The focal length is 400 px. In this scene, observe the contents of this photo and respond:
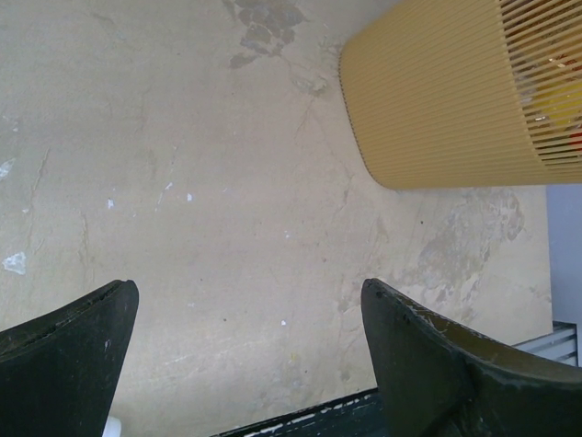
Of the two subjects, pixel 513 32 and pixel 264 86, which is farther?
pixel 264 86

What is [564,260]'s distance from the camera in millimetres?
716

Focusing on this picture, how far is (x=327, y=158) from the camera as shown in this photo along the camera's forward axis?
1.505 feet

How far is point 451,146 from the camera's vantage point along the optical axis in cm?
37.2

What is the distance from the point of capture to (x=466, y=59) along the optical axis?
0.326 meters

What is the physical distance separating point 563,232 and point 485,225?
212 millimetres

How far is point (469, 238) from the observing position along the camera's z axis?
0.585m

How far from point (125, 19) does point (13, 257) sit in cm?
22.6

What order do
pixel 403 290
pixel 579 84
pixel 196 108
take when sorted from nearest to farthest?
pixel 579 84
pixel 196 108
pixel 403 290

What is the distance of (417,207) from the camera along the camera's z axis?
53.2cm

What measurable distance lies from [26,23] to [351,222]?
1.207 ft

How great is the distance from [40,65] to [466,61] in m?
0.347

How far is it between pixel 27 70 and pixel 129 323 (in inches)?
10.93

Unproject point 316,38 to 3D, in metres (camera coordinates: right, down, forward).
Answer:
(0.029, -0.207, 0.457)

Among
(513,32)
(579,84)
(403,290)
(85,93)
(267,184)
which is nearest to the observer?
(579,84)

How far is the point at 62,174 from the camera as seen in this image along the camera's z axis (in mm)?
316

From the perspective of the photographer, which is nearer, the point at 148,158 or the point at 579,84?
the point at 579,84

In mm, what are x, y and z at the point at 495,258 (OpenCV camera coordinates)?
(308, 61, 615)

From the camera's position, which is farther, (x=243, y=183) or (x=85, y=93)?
(x=243, y=183)

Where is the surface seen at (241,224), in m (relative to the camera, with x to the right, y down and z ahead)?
(-0.051, 0.007, 0.399)

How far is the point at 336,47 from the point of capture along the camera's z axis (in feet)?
1.547

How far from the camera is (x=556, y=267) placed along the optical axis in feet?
2.373

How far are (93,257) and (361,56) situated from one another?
1.112ft
